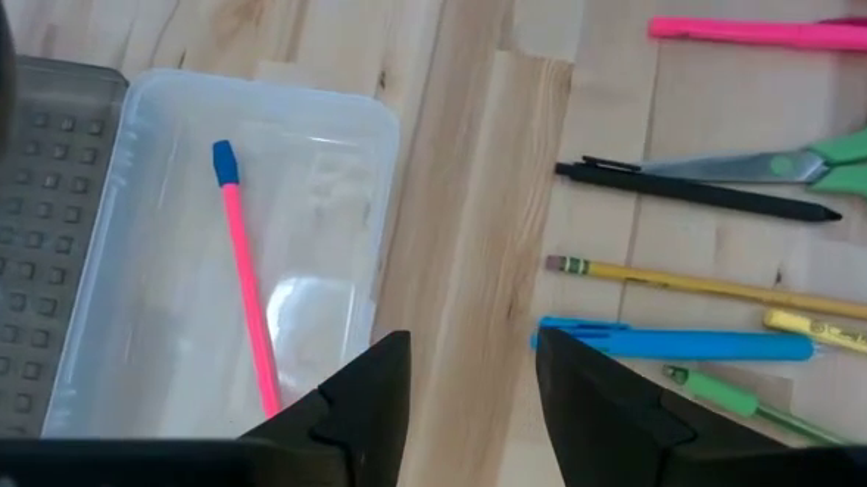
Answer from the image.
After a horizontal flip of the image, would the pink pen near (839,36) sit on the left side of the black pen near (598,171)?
Yes.

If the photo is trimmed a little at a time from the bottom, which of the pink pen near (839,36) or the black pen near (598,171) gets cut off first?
The black pen.

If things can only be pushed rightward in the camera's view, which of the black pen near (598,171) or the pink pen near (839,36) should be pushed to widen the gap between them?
The pink pen.

